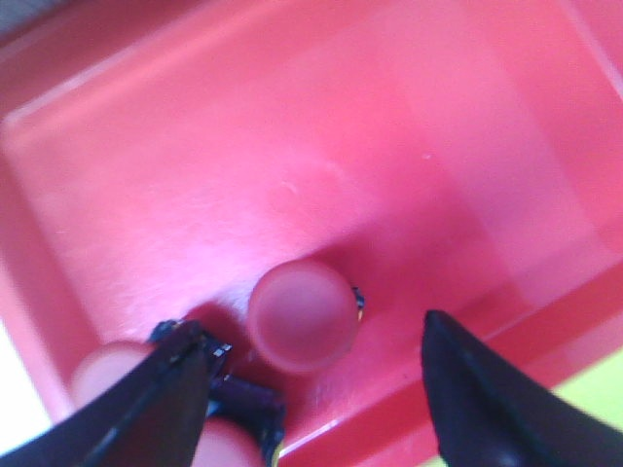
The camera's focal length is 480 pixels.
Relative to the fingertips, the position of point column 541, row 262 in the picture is higher.
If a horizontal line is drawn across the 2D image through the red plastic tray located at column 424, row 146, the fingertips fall below it.
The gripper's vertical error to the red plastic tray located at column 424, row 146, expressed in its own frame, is 0.022 m up.
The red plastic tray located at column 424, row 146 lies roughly 0.153 m from the fingertips.
